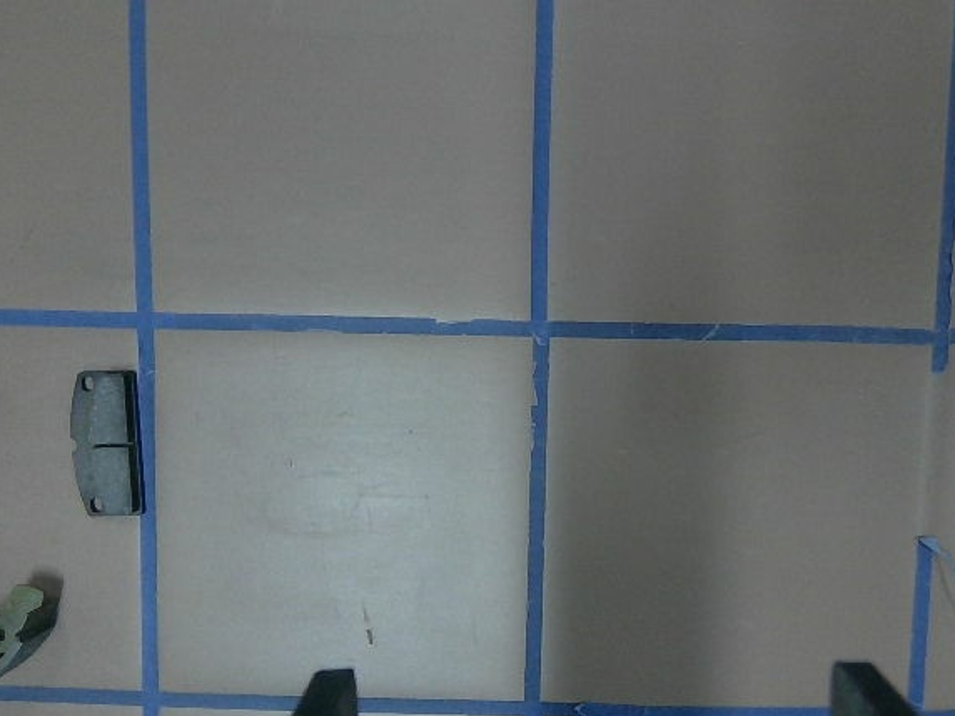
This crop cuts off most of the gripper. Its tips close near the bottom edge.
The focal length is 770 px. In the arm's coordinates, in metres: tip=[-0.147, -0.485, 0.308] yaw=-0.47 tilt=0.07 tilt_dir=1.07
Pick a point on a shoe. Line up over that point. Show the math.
Shoe: at (20, 610)
Spot straight below the gripper: (552, 475)
Offset right in the picture: about -0.321 m
Offset up in the picture: about -0.071 m
Picture right, in the arm's axes = (cos(yaw), sin(yaw)) = (cos(-0.47), sin(-0.47)) = (0.892, -0.453)
Picture up, in the arm's axes = (-sin(yaw), cos(yaw)) = (0.453, 0.892)
Move = offset right * picture right + offset up * picture up = -0.321 * (0.892, -0.453) + (-0.071) * (0.453, 0.892) = (-0.318, 0.082) m
Target = tip + move = (-0.147, -0.485) + (-0.318, 0.082) = (-0.465, -0.403) m
Length of the move = sqrt((-0.318)^2 + 0.082^2) = 0.328 m
Lined up already (within 0.02 m)? 0.328 >= 0.02, so no
